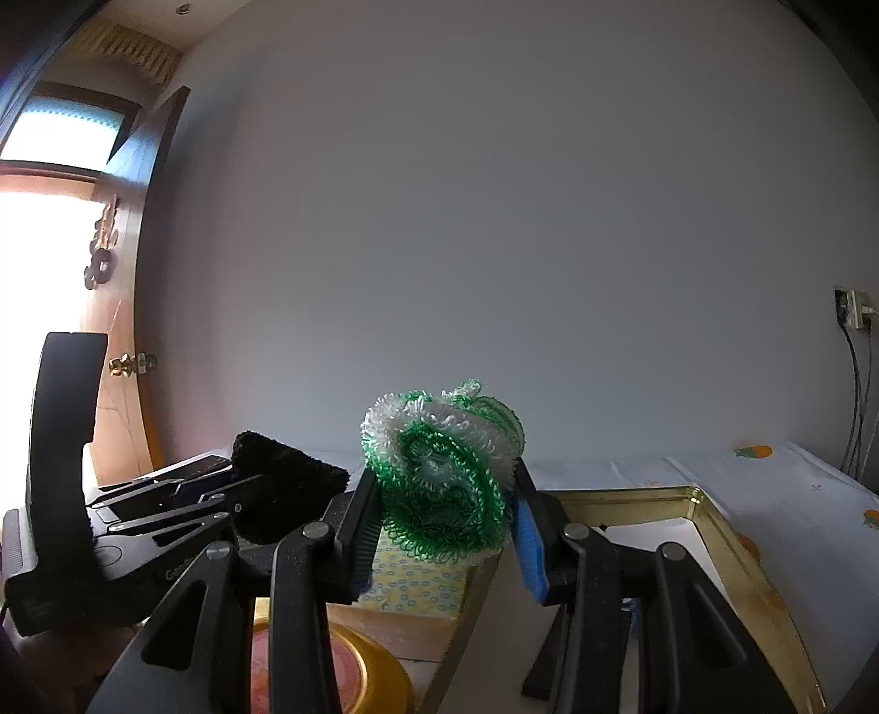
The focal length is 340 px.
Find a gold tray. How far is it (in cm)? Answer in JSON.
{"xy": [605, 504], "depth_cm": 28.4}
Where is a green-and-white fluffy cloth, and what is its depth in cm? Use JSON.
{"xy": [444, 455], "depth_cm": 10.0}
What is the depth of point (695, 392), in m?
0.43
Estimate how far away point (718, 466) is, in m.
0.37
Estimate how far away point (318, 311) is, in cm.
58.7
